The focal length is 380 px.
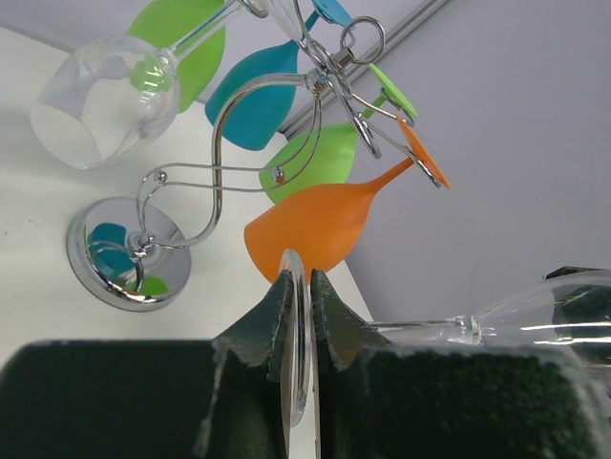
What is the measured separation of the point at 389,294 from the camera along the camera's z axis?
2.785ft

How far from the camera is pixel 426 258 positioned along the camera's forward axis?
802 mm

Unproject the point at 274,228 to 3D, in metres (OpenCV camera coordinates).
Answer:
(-0.027, -0.005, 0.326)

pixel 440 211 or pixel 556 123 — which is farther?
pixel 440 211

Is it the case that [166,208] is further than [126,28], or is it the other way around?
[126,28]

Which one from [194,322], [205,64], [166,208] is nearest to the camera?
[205,64]

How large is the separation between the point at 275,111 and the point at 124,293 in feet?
0.84

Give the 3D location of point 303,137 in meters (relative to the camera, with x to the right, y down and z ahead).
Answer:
(-0.003, -0.093, 0.363)

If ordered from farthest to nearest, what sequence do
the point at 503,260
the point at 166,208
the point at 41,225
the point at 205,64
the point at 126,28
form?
the point at 503,260, the point at 126,28, the point at 166,208, the point at 41,225, the point at 205,64

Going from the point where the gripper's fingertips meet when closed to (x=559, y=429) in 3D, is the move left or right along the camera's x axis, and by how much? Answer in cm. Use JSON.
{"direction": "right", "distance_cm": 2.0}

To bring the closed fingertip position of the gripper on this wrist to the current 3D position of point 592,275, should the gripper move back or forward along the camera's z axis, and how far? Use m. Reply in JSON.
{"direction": "forward", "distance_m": 0.060}

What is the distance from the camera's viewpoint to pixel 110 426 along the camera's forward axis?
0.03 meters

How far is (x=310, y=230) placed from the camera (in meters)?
0.32

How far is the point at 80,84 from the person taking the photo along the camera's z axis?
26.2 centimetres

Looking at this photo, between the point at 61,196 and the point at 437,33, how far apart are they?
779mm

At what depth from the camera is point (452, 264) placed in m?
0.77

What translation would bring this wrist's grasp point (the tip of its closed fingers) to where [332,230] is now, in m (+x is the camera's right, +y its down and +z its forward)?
(0.022, -0.020, 0.167)

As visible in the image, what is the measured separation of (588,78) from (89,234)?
2.645 ft

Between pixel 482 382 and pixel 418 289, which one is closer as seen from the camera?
pixel 482 382

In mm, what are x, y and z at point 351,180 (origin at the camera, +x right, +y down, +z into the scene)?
(112, -129, 915)

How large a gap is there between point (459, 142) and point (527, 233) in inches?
8.82

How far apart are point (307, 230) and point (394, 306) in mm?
585

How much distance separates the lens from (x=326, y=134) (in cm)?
39.0

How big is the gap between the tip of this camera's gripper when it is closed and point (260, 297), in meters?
0.04

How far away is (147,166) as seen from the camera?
54.8cm

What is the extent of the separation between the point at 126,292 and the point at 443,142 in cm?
66.8

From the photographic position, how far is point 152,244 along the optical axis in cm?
44.4
